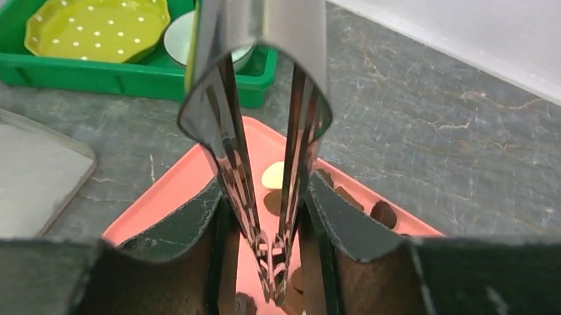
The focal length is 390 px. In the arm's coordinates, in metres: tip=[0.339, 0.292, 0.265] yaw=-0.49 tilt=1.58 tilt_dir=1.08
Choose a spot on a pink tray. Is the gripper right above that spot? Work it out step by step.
Pink tray: at (190, 174)
Where the gripper would land: (269, 169)
Error right in the picture ≈ -0.082 m
Error up in the picture ≈ 0.148 m
Picture right, in the arm's axes = (cos(yaw), sin(yaw)) = (cos(-0.49), sin(-0.49)) = (0.882, -0.471)
Picture up, in the arm's axes = (-sin(yaw), cos(yaw)) = (0.471, 0.882)
Move = error right × picture right + error up × picture up = -0.082 × (0.882, -0.471) + 0.148 × (0.471, 0.882) = (-0.003, 0.169) m
Goal = tip + move = (0.339, 0.292) + (-0.003, 0.169) = (0.336, 0.461) m
Length of the move = √((-0.003)² + 0.169²) = 0.169 m
Lined up (within 0.02 m)? 0.169 ≥ 0.02, so no
